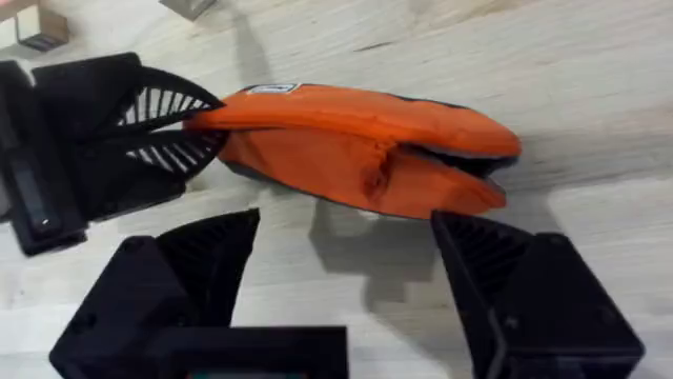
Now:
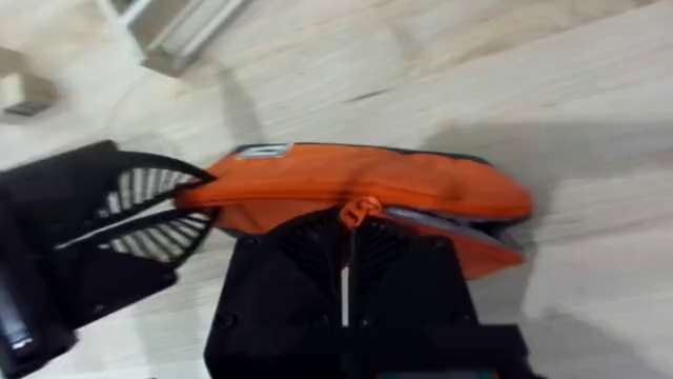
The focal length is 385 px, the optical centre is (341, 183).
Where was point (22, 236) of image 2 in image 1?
[53, 126]
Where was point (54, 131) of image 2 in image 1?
hidden
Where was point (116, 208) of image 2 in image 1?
[132, 121]
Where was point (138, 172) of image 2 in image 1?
[154, 92]
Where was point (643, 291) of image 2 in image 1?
[613, 236]
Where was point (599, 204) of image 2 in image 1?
[582, 156]
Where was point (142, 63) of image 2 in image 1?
[161, 2]
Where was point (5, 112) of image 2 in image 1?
[21, 44]
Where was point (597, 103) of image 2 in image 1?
[588, 63]
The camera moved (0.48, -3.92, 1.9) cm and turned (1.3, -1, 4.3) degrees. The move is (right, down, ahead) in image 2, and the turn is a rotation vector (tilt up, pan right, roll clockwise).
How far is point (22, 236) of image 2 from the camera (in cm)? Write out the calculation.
Same point in image 1: (53, 126)
Lens distortion: small
Without the rotation = (53, 126) rotated by (-1.3, 1, -4.3) degrees = (61, 157)
Shift in y = 157 - 236 = -79 px
Pixels from centre = 157 - 183 = -26 px
Depth = (focal length · move down - pixels from centre · move ahead) / shift = (385 · (-3.92) - (-26) · 1.9) / (-79) = (-1509.2 - (-49.4)) / (-79) = -1459.8 / (-79) = 18.5 cm
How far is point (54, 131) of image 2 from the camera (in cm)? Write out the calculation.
Same point in image 1: hidden, so can't triangulate
Depth by eye ≈ 40.1 cm
